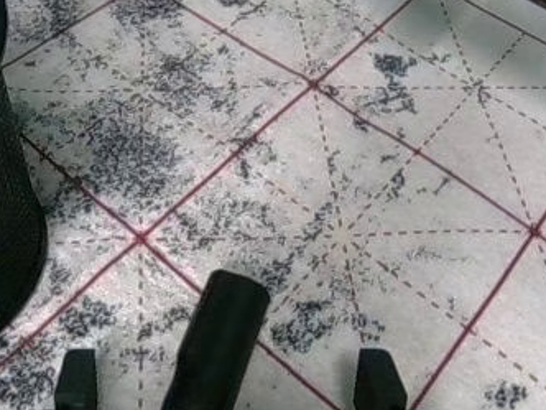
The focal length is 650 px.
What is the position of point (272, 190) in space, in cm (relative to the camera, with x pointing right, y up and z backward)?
(-0.1, 0.6, -23.6)

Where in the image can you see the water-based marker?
[209, 353]

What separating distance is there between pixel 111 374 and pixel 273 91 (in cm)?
13.0

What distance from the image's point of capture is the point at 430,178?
0.249 metres

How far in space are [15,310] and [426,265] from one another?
13.6cm

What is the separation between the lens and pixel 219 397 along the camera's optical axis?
178 mm

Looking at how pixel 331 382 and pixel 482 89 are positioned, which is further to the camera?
pixel 482 89

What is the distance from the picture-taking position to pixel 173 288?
21.0 centimetres

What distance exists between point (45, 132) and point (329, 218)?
0.110m

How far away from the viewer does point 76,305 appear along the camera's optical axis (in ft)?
0.660

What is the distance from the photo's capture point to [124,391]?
0.190m

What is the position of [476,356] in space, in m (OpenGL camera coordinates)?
(0.062, -0.047, -0.213)

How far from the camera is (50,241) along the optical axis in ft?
0.694

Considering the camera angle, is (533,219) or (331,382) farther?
(533,219)

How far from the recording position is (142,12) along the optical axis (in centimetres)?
27.9

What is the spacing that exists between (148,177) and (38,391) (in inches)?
3.25

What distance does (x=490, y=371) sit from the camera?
0.694 ft
